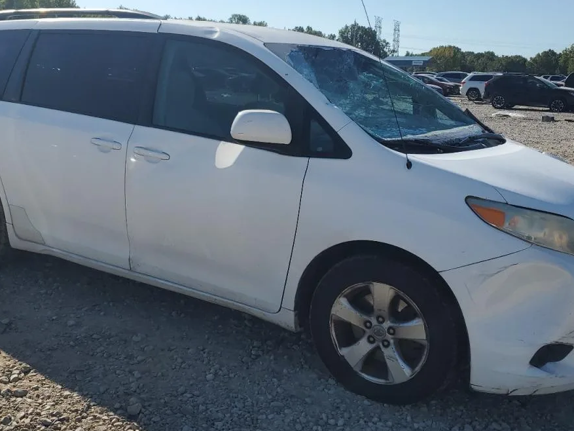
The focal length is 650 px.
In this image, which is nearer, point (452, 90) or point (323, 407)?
point (323, 407)

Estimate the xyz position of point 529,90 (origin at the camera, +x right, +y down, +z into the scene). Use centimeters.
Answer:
(1048, -544, 2852)

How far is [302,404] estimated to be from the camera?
10.9ft

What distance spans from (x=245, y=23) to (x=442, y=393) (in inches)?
115

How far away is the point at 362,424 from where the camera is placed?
3.18 metres

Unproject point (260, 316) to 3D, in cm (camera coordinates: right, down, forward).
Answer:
(-15, 57, 366)

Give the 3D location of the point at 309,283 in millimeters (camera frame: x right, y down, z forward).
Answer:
(121, 363, 3474)

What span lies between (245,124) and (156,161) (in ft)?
2.35

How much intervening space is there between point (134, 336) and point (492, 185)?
90.2 inches

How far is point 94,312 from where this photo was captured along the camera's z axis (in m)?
4.29

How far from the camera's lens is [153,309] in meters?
4.37

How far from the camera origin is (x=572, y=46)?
235 ft

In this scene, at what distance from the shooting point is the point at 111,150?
3.96 metres

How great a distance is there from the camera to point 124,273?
412cm

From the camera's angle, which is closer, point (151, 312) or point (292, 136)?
point (292, 136)

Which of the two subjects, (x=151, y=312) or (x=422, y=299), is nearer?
(x=422, y=299)

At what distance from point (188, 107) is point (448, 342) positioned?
198cm

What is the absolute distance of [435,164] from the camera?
3208mm

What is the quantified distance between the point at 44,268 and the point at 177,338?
1659 millimetres

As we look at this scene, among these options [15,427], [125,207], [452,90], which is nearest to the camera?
[15,427]

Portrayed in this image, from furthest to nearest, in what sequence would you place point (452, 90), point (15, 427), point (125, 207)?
point (452, 90)
point (125, 207)
point (15, 427)

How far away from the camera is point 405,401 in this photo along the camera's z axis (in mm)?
3242

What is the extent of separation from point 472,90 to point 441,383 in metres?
33.0
